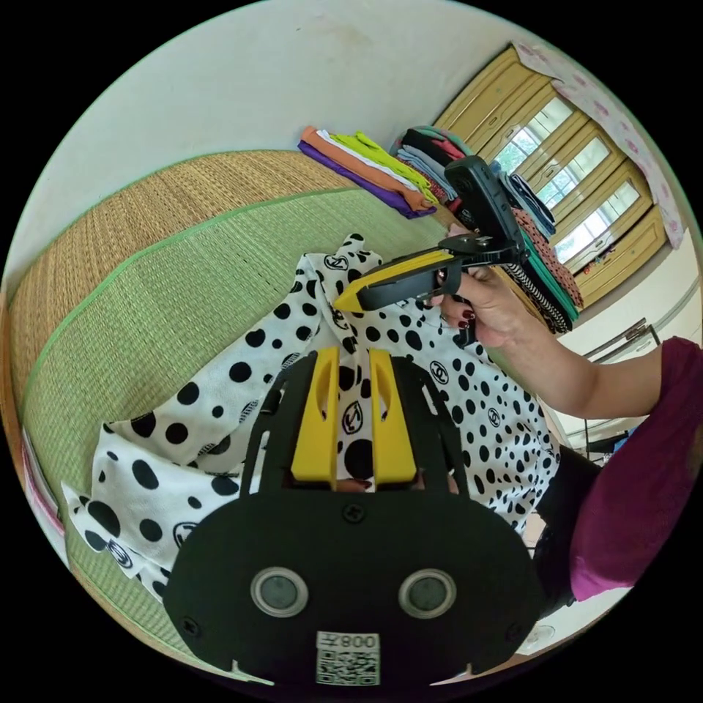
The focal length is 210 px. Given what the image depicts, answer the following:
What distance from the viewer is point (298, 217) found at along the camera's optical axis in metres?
0.308

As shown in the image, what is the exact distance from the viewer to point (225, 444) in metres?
0.148

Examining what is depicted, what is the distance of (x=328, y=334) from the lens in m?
0.237

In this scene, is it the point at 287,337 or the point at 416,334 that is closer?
the point at 287,337

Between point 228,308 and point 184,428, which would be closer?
point 184,428

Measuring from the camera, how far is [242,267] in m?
0.222

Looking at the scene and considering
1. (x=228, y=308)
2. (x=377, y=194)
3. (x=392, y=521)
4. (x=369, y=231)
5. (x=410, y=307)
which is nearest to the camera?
(x=392, y=521)

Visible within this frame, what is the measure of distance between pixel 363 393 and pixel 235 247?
25.1cm

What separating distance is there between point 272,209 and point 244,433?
35.1cm

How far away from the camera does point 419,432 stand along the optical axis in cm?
7.4

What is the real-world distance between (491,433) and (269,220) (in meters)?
0.517

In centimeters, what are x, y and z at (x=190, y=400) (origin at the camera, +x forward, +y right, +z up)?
(14.2, -14.1, -3.8)

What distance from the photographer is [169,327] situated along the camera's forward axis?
0.157 m

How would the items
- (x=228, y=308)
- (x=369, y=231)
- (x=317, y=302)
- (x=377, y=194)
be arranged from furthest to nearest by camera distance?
(x=377, y=194)
(x=369, y=231)
(x=317, y=302)
(x=228, y=308)

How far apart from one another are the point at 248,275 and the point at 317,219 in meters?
0.197

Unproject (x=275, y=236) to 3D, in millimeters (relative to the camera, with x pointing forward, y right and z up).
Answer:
(265, -117, 181)

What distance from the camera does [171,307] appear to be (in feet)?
0.535

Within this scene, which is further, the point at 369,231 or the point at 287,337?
the point at 369,231

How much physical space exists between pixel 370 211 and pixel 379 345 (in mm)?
386

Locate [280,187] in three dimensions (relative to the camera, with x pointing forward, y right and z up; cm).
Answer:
(32.8, -15.4, 35.6)

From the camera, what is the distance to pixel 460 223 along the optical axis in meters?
0.853

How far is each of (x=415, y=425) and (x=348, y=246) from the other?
0.302m

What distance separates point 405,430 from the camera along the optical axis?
7.6 centimetres
